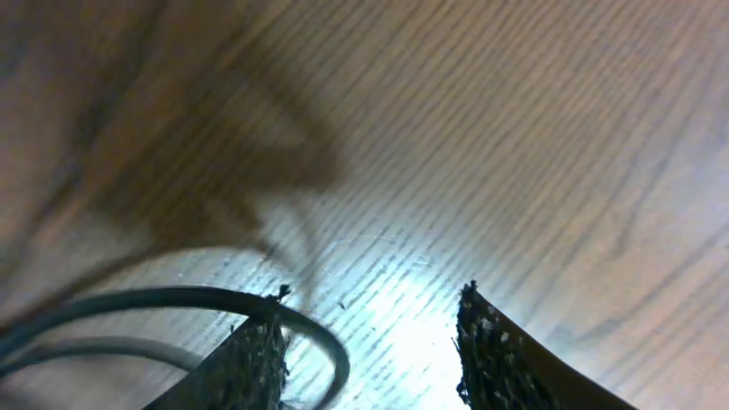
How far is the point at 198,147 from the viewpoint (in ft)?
0.39

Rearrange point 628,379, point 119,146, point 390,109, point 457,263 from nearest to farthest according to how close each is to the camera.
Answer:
point 119,146 → point 390,109 → point 457,263 → point 628,379

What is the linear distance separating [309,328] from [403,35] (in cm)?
11.3

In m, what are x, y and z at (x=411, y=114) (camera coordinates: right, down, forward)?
(0.019, -0.033, 0.136)

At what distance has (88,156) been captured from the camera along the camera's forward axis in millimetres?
111

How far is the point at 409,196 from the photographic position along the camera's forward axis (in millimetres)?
142

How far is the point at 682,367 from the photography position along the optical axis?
212 mm

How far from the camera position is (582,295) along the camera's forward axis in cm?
17.8

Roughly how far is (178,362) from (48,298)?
46mm

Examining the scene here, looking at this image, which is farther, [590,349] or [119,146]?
[590,349]

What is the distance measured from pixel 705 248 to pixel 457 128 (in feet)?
0.54

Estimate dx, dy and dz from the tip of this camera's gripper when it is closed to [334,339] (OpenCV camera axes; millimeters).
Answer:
(-10, 19, 51)

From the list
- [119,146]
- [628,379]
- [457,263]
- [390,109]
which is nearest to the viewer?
[119,146]

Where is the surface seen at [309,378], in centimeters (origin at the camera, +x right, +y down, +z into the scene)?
(-2.1, 7.0, 14.7)

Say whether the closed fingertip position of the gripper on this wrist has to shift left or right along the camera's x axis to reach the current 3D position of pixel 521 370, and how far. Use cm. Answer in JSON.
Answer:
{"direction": "right", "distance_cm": 2.8}

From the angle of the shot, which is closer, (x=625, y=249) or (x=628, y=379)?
(x=625, y=249)

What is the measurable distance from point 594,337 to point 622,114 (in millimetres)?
111

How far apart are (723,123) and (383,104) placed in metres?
0.18

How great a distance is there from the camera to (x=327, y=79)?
4.92 inches

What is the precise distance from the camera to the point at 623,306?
18.8 centimetres

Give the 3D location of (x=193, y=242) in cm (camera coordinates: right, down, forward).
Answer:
(-5.7, 1.3, 12.4)

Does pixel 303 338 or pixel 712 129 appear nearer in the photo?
pixel 303 338

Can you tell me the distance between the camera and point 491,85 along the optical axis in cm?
14.2

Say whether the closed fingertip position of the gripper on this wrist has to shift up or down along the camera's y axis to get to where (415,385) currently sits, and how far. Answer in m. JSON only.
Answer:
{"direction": "down", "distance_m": 0.045}

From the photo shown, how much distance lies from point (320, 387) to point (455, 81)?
0.431 ft

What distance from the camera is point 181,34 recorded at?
4.34 inches

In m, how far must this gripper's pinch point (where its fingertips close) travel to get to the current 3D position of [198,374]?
0.04
